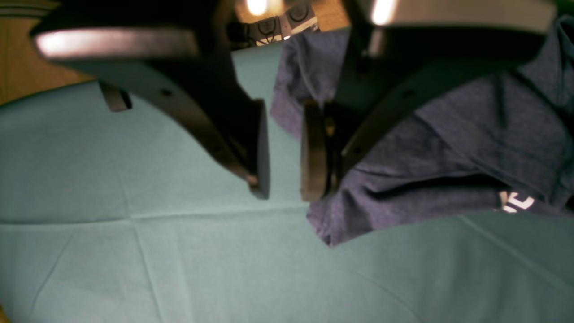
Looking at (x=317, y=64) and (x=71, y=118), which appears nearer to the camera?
(x=317, y=64)

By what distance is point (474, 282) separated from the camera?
264mm

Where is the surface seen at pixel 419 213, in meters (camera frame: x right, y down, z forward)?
(0.124, 0.048, 0.224)

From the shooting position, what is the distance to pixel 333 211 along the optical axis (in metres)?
0.248

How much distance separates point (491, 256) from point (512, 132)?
14.1 cm

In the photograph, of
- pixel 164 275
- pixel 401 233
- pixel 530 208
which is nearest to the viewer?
pixel 530 208

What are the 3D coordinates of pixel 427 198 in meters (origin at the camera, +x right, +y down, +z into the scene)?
(0.127, 0.033, 0.217)

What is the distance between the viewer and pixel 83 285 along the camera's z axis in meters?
0.382

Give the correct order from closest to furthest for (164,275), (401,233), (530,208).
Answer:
1. (530,208)
2. (401,233)
3. (164,275)

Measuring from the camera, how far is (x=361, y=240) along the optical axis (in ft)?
0.906

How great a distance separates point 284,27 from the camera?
824mm

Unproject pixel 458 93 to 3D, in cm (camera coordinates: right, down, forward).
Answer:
(13.7, -5.5, 19.2)

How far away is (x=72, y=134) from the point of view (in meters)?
0.313

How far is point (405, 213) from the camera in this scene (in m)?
0.228

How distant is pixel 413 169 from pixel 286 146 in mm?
126

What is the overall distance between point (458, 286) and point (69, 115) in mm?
510

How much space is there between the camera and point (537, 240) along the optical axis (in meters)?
0.241

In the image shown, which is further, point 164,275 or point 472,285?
point 164,275

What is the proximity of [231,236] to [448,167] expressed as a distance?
0.823 ft

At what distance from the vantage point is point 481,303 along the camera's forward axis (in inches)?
10.57

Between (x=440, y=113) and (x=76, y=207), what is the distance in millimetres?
460

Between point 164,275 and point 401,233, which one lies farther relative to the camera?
point 164,275

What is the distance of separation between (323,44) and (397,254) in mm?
238
